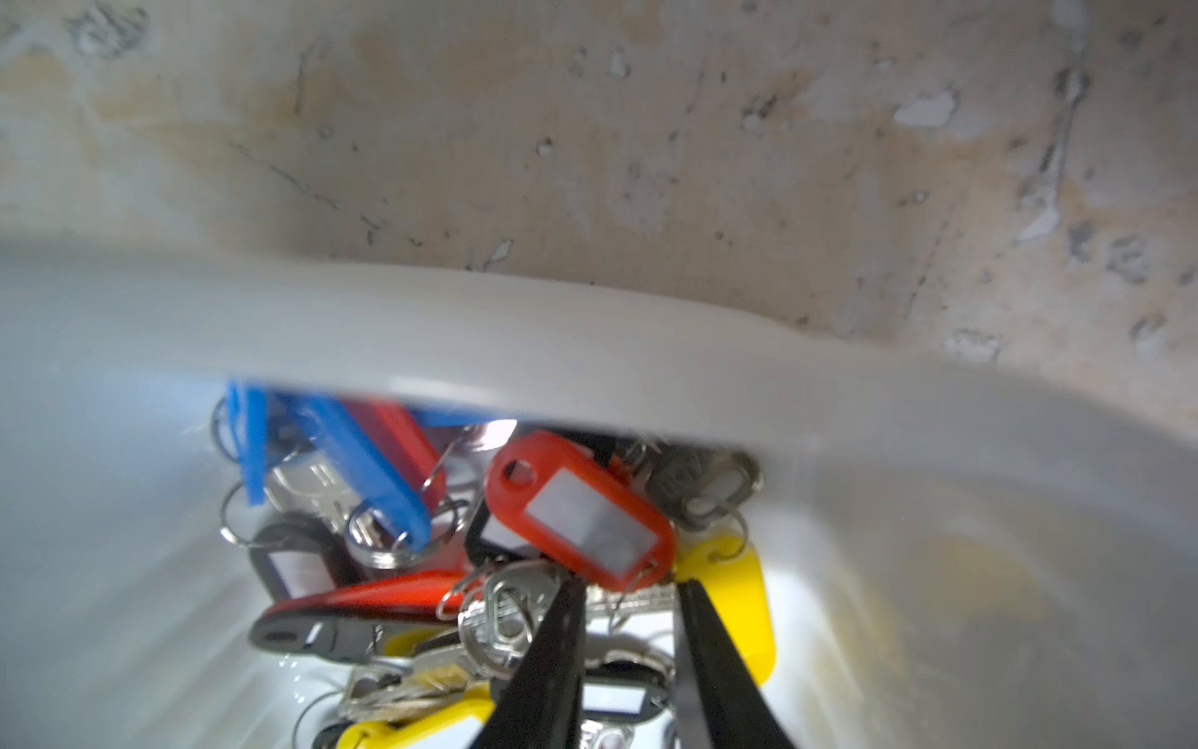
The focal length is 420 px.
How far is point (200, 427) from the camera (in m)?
0.088
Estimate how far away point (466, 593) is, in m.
0.096
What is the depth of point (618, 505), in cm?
8.9
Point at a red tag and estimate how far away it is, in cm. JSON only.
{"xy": [581, 512], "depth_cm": 8.9}
